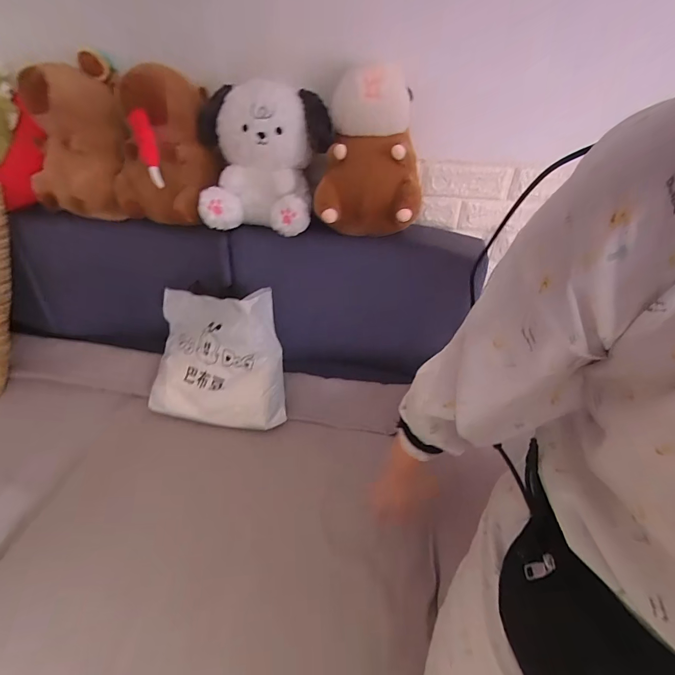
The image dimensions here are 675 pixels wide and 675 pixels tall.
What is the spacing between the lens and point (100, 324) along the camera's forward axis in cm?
100.8

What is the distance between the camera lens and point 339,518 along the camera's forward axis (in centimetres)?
69.2

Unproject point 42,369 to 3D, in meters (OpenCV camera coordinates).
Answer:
(-0.762, 0.082, 0.938)

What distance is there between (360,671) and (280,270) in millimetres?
732

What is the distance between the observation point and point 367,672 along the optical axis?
52.3 cm

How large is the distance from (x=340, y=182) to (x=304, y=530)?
0.65 m

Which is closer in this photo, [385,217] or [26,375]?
[385,217]

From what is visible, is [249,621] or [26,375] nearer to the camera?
[249,621]

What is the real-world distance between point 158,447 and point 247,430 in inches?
7.15

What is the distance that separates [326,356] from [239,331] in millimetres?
281

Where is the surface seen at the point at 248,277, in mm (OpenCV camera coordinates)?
(-205, -138, 836)

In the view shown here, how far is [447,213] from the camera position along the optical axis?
0.83 meters

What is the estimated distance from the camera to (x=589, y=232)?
183 mm

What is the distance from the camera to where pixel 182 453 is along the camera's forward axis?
0.71 m

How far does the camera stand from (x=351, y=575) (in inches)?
24.83

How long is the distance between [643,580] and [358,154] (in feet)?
2.16

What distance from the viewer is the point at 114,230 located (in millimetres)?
818

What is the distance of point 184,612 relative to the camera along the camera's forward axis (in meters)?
0.58

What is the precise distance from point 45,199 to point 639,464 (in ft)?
3.49

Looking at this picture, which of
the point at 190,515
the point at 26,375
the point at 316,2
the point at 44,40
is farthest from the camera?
the point at 26,375

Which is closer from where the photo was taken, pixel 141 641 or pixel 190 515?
pixel 141 641

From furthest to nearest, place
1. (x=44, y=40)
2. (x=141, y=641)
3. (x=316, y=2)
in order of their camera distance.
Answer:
(x=44, y=40)
(x=141, y=641)
(x=316, y=2)

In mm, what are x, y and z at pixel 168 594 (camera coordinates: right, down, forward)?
(-274, 417, 589)
